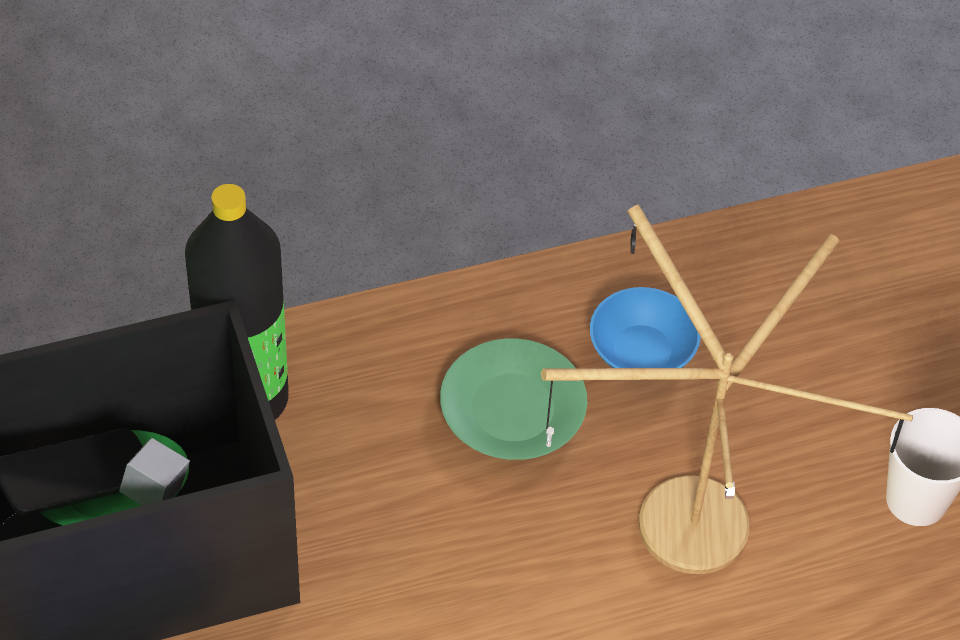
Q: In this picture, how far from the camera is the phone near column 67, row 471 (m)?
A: roughly 2.11 meters
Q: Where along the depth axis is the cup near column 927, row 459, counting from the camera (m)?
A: roughly 2.13 meters
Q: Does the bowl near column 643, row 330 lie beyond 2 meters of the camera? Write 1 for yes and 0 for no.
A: 1
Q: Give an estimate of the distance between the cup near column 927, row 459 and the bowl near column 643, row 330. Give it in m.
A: roughly 0.38 meters
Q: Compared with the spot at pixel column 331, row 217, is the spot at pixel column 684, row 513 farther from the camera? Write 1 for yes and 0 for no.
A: 0
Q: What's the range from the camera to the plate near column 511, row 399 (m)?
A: roughly 2.35 meters
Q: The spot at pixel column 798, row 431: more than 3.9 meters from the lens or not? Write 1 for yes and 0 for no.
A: 0
